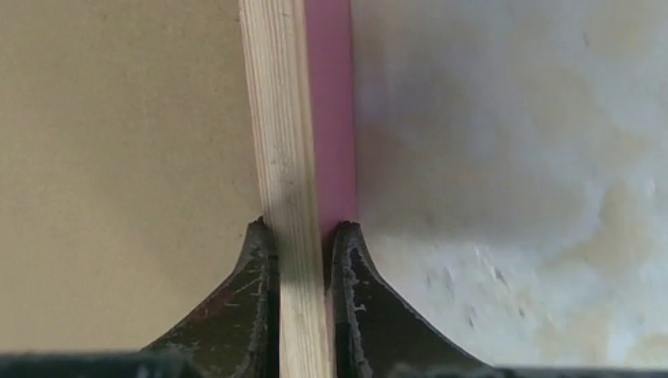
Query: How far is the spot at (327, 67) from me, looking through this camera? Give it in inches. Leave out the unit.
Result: 5.0
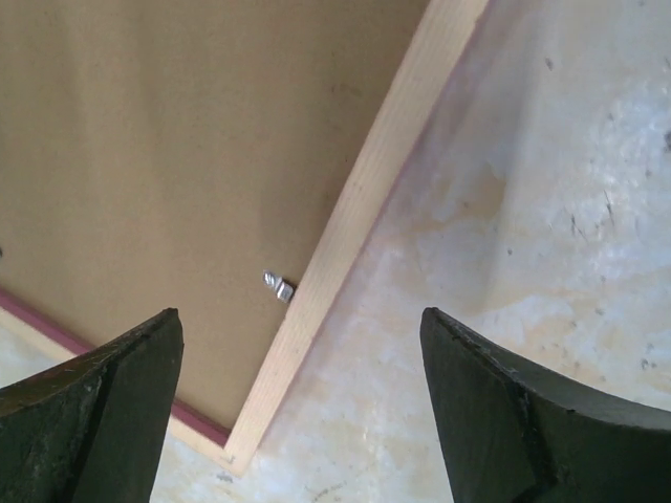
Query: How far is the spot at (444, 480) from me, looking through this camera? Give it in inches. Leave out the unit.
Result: 8.9
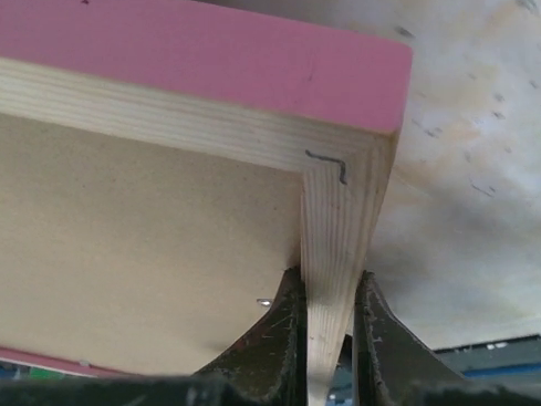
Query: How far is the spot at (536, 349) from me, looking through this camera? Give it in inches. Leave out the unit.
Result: 13.4
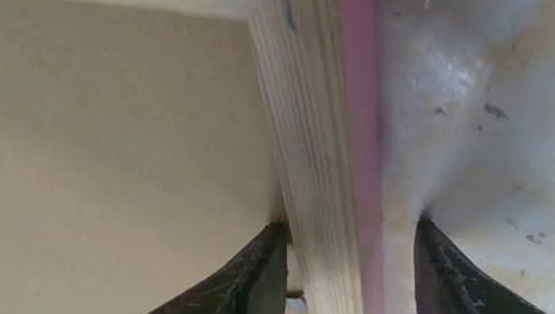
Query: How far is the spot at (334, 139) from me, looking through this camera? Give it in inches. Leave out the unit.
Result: 4.3
